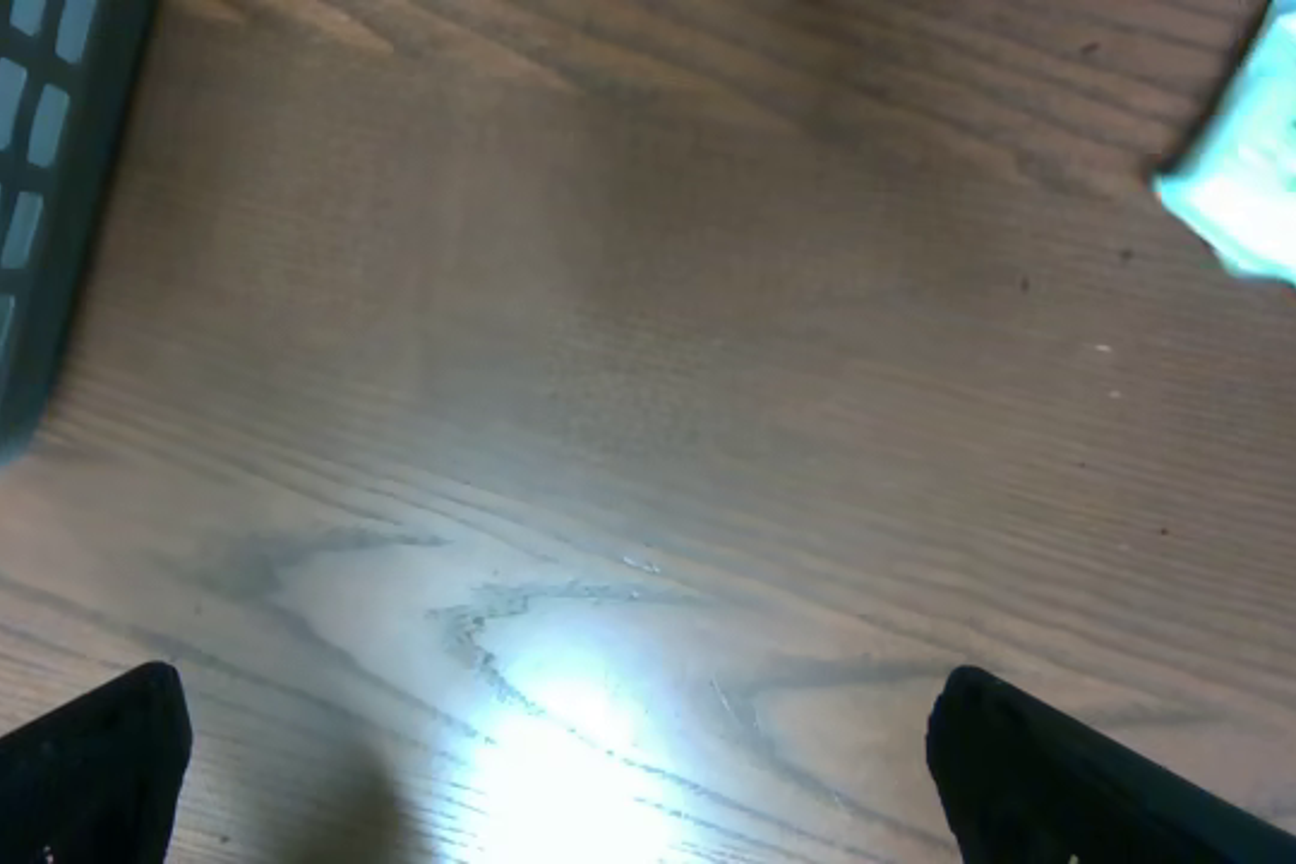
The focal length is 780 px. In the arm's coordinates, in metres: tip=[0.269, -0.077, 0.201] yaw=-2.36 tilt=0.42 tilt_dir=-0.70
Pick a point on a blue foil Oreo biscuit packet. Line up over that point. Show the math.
Blue foil Oreo biscuit packet: at (1237, 190)
Spot straight below the gripper: (571, 499)
Gap right in the image ≈ 0.242 m
Gap up in the image ≈ 0.118 m
Image right, in the arm's axes = (cos(yaw), sin(yaw)) = (cos(-2.36), sin(-2.36)) = (-0.710, -0.704)
Image up, in the arm's axes = (-sin(yaw), cos(yaw)) = (0.704, -0.710)
Move = gap right · image right + gap up · image up = 0.242 · (-0.710, -0.704) + 0.118 · (0.704, -0.710) = (-0.089, -0.254) m
Goal = tip + move = (0.269, -0.077) + (-0.089, -0.254) = (0.180, -0.331) m
Length of the move = √((-0.089)² + (-0.254)²) = 0.269 m
Lined up to begin with (within 0.02 m)? 0.269 ≥ 0.02, so no
